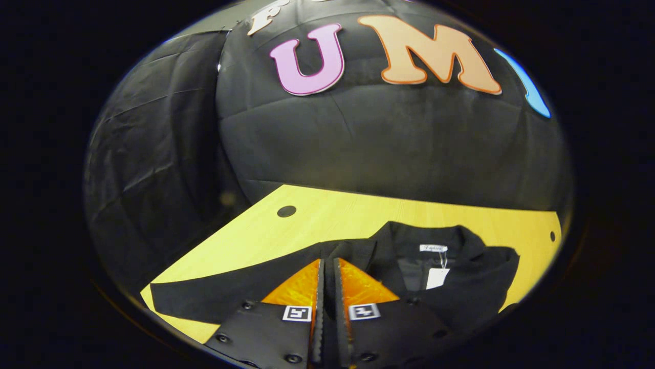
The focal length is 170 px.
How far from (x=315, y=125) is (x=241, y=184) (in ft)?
1.87

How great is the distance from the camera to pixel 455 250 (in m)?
0.21

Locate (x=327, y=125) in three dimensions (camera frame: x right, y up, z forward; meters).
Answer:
(0.014, 0.241, 0.436)

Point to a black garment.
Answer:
(475, 286)

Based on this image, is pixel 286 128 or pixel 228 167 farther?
pixel 228 167

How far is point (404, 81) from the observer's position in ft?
0.87

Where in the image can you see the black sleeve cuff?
(353, 249)

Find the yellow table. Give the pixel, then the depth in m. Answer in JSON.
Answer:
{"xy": [358, 216], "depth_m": 0.374}

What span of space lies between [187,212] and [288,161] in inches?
25.55

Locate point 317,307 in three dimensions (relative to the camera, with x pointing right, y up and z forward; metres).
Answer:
(-0.003, -0.061, 0.069)

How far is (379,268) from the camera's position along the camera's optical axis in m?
0.22

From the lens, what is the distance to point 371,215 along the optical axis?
0.37 metres

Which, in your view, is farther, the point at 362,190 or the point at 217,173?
the point at 217,173

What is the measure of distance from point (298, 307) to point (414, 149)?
42.6cm

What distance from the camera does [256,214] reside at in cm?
42.2

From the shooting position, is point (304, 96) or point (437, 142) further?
point (304, 96)

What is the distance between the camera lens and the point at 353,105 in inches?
14.58

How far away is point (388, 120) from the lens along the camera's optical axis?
0.35 metres

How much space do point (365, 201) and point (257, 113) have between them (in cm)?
52.0

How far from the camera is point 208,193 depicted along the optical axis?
75.6 centimetres
